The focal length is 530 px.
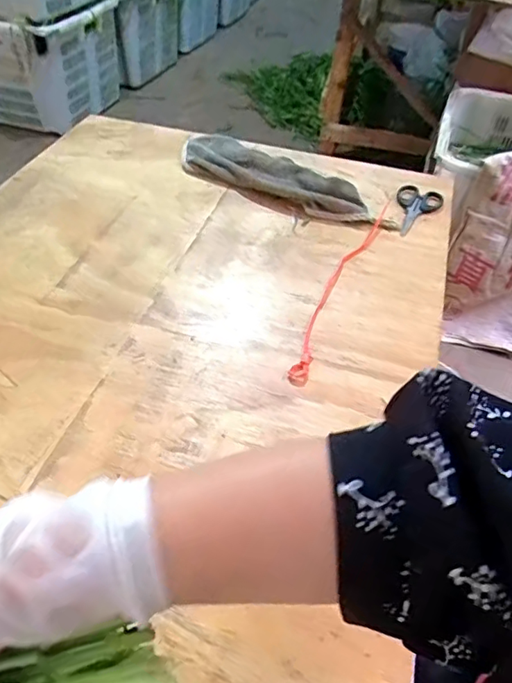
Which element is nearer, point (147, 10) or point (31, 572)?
point (31, 572)

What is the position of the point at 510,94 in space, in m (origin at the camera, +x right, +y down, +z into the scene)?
(0.744, -0.724, 1.562)

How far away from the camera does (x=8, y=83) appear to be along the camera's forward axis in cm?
189.6

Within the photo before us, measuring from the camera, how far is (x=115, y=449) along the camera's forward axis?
456mm

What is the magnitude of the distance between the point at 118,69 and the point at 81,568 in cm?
229.9

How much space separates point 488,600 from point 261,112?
2.188m

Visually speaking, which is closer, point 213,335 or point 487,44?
point 213,335

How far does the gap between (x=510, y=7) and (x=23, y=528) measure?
64.63 inches

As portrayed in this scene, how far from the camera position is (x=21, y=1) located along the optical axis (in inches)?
65.67

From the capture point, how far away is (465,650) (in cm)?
22.5

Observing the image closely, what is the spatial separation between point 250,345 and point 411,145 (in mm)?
1433

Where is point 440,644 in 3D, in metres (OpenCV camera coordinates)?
(0.079, 0.131, 0.230)

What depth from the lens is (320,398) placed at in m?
0.507

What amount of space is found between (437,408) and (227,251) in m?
0.464

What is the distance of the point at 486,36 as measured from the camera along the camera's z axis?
1444mm

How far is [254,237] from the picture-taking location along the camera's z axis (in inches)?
26.76

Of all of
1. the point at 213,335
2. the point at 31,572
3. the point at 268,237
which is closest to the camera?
the point at 31,572

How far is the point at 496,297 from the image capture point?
129.7 centimetres

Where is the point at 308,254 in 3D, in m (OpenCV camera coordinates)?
(0.065, -0.108, 0.664)

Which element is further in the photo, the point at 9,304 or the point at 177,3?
the point at 177,3

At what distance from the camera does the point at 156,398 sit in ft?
1.624

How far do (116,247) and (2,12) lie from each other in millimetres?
1543

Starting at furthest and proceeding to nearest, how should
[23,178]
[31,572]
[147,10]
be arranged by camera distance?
[147,10] → [23,178] → [31,572]
